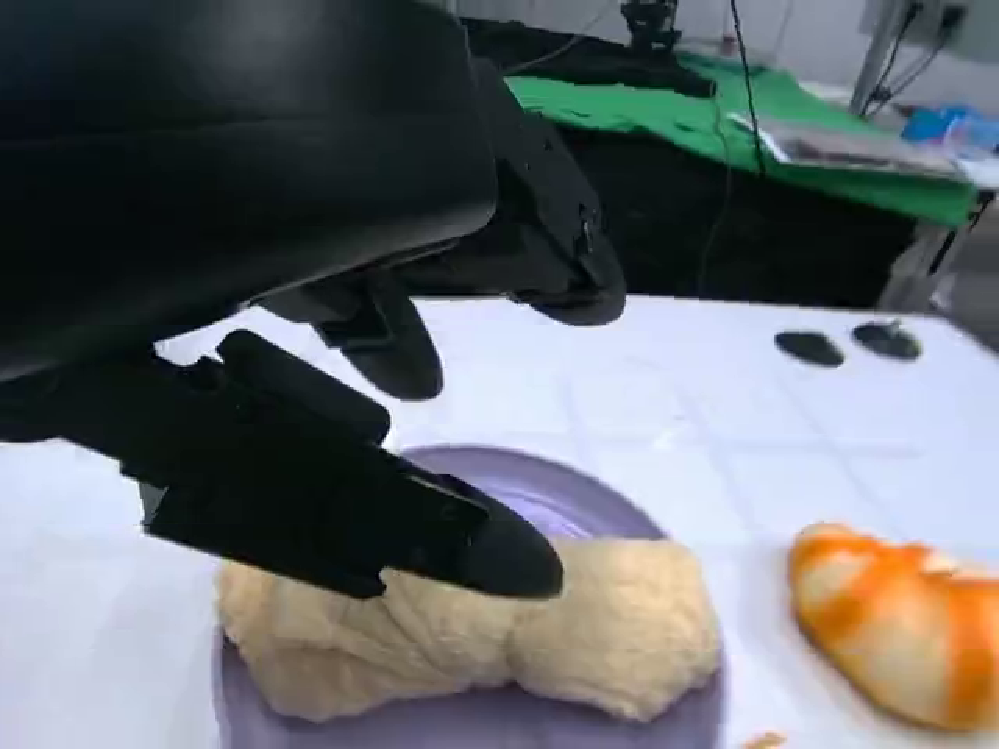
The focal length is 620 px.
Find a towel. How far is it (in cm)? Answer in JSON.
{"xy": [469, 634], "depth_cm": 20.7}
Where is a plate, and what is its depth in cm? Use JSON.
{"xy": [609, 506], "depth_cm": 30.6}
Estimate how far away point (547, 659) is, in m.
0.209
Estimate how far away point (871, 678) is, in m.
0.255
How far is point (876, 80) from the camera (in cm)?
128.5
